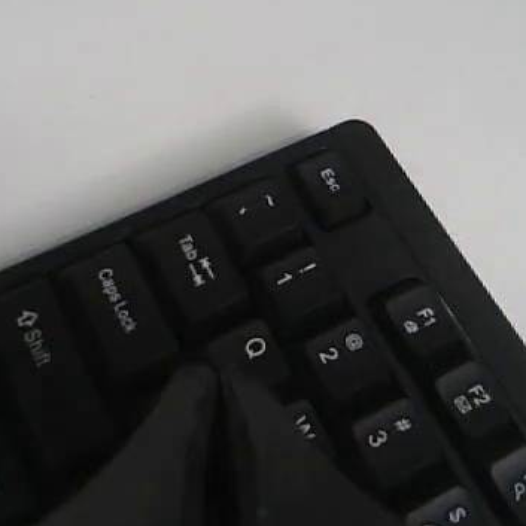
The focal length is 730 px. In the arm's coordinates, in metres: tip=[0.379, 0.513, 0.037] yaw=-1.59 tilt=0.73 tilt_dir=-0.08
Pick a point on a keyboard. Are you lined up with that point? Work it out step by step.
Keyboard: pixel (306, 271)
Where the gripper would land if lowered vertically: (198, 477)
Gap right in the picture ≈ 0.021 m
Gap up in the picture ≈ 0.042 m
Picture right, in the arm's axes = (cos(yaw), sin(yaw)) = (cos(-1.59), sin(-1.59)) = (-0.019, -1.000)
Picture up, in the arm's axes = (-sin(yaw), cos(yaw)) = (1.000, -0.019)
Move = gap right · picture right + gap up · picture up = 0.021 · (-0.019, -1.000) + 0.042 · (1.000, -0.019) = (0.042, -0.022) m
New position = tip + move = (0.379, 0.513) + (0.042, -0.022) = (0.421, 0.491) m
Distance to move = √(0.042² + (-0.022)²) = 0.047 m
Lined up (within 0.02 m)? 0.047 ≥ 0.02, so no
